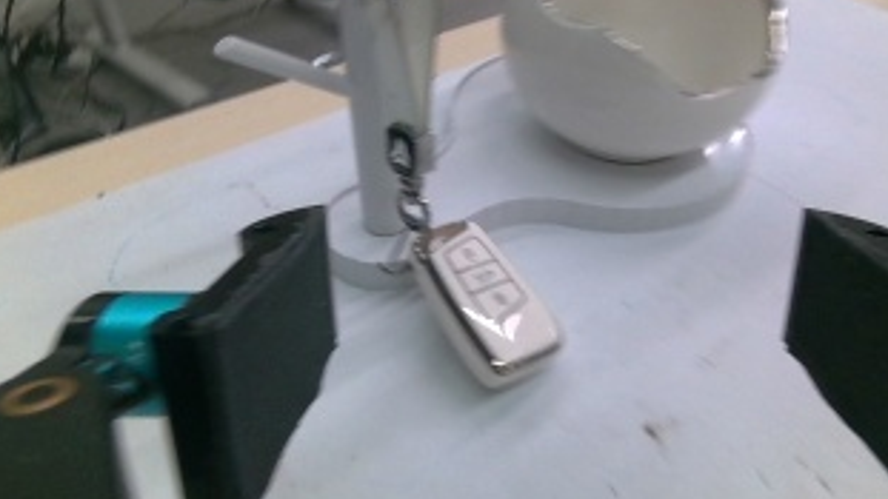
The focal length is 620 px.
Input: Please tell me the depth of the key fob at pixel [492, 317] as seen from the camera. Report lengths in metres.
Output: 0.226 metres
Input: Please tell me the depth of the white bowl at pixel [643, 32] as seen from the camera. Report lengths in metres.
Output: 0.342 metres
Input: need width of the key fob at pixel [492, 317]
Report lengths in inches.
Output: 1.4 inches
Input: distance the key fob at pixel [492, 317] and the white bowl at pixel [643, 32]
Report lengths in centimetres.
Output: 19.8 centimetres
